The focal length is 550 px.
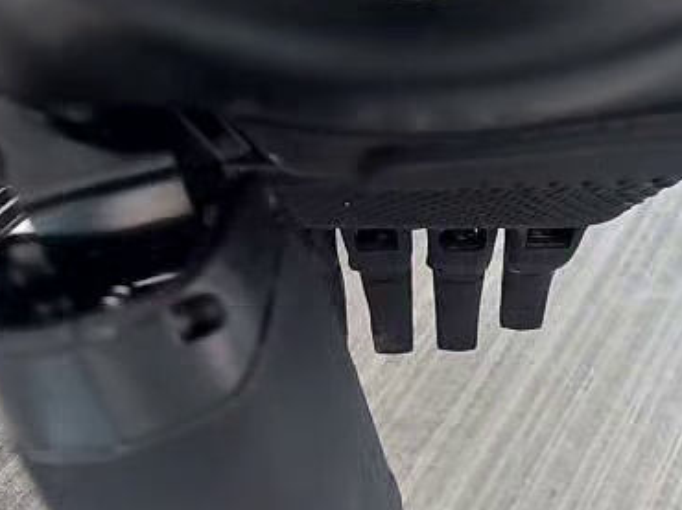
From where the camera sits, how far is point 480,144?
63 millimetres

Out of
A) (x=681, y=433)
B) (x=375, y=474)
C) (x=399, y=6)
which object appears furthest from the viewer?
(x=681, y=433)

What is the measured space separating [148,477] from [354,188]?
0.042m

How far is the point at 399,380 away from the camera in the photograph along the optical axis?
61.4 centimetres

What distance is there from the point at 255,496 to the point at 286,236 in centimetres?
3.3

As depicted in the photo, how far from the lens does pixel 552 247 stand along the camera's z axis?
12.3cm

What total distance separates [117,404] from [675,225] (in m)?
0.769

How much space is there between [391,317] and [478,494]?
475mm

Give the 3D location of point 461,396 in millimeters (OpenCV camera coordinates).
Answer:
(135, 159, 600)

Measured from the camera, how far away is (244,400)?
64 millimetres

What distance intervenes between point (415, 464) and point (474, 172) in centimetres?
56.1

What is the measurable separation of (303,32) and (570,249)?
9.0 cm

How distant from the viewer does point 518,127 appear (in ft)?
0.198

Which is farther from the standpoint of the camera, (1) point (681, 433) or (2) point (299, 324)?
(1) point (681, 433)

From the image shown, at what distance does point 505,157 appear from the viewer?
65mm

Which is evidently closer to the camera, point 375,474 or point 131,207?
point 131,207

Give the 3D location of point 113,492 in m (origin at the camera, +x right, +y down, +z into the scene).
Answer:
(-0.024, 0.026, 0.062)

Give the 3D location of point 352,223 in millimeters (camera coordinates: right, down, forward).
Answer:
(2, -5, 87)

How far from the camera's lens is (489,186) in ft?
0.238

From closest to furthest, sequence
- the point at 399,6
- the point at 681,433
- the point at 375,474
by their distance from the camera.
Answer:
the point at 399,6, the point at 375,474, the point at 681,433

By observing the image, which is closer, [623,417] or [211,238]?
[211,238]

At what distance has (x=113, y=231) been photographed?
65 millimetres

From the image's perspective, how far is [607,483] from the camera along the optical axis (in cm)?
54.4
